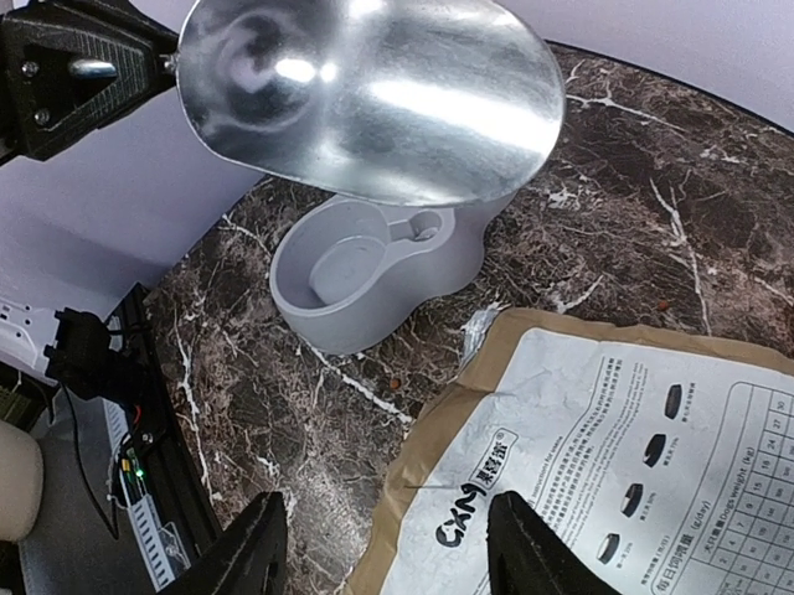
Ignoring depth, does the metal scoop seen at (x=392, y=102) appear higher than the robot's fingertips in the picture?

Yes.

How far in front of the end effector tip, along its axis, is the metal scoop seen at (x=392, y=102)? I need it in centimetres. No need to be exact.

About 6 cm, forward only.

